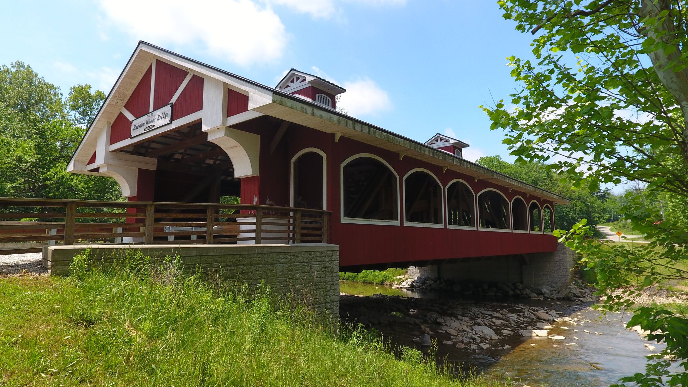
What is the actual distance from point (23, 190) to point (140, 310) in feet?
72.7

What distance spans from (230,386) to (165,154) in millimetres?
10315

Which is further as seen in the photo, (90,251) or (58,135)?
(58,135)

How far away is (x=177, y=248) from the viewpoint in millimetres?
6363

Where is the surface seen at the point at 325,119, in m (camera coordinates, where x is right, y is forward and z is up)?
(-0.39, 8.13, 1.55)

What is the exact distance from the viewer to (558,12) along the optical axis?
4.03m

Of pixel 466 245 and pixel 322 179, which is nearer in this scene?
pixel 322 179

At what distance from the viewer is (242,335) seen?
4840mm

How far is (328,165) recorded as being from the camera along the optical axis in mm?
9250

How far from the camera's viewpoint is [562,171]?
172 inches

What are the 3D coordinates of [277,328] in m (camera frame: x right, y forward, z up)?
(-0.95, 5.53, -1.93)

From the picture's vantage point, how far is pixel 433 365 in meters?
7.09

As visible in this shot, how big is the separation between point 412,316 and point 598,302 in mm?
11900

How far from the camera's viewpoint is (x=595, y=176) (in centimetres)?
420

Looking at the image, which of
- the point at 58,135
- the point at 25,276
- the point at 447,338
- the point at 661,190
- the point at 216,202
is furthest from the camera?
the point at 58,135

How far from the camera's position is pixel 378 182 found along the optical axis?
11.3 metres

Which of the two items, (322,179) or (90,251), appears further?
(322,179)

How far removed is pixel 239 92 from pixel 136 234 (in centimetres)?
364

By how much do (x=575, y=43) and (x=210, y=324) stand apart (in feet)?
16.6

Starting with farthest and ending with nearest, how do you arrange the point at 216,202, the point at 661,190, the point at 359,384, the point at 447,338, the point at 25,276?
the point at 216,202
the point at 447,338
the point at 25,276
the point at 359,384
the point at 661,190

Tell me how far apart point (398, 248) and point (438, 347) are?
2917mm

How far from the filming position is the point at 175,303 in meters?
4.82

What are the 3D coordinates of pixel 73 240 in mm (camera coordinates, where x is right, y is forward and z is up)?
(-4342, 6207, -753)
